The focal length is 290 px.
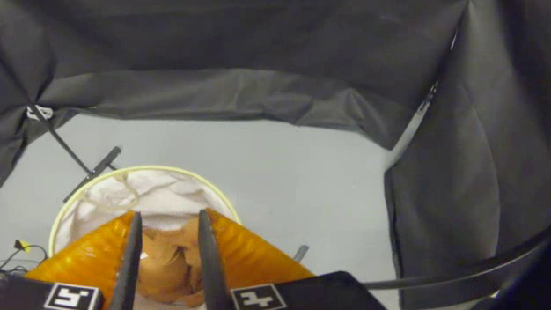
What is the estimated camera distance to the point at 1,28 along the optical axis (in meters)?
0.473

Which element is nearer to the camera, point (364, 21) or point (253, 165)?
point (364, 21)

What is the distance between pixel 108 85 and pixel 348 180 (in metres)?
1.053

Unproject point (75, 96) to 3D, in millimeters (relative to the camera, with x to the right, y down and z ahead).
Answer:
(-754, -237, 854)

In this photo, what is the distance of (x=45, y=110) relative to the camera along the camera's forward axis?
841 mm

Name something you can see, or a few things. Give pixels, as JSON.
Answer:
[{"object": "hamper", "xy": [143, 175]}]

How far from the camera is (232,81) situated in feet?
3.489

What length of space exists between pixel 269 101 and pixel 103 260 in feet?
3.710

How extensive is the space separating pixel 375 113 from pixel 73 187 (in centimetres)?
130.9

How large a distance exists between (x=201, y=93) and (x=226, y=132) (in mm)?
229

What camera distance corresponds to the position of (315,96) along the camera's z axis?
1158 millimetres

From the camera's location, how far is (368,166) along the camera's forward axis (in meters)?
1.211

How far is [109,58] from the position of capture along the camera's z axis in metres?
0.780

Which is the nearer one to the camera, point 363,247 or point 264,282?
point 264,282

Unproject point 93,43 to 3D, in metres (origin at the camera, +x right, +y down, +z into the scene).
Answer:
(-0.569, -0.403, 0.699)

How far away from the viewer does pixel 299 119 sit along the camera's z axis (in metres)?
1.258

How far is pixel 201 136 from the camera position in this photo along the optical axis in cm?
117.1

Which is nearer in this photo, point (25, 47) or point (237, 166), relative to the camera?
point (25, 47)
